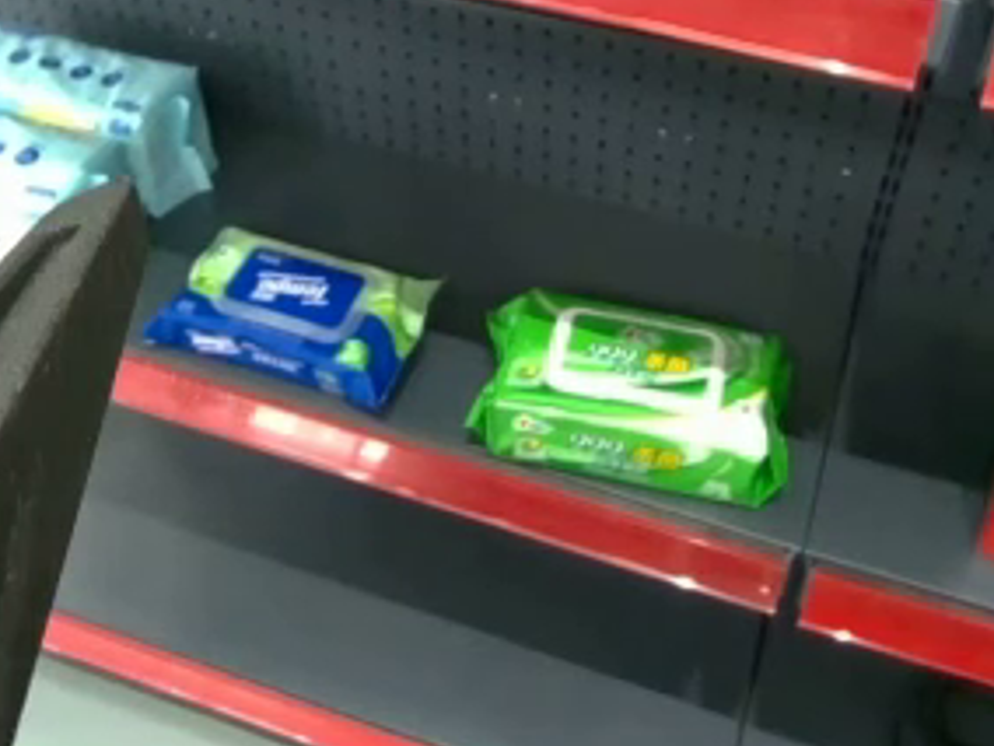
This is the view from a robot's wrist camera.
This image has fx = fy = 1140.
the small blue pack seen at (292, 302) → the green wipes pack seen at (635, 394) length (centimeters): 24
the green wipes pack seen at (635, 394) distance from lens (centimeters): 69
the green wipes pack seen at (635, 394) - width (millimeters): 108
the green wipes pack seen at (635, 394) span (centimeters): 18
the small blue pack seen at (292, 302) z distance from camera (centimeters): 77
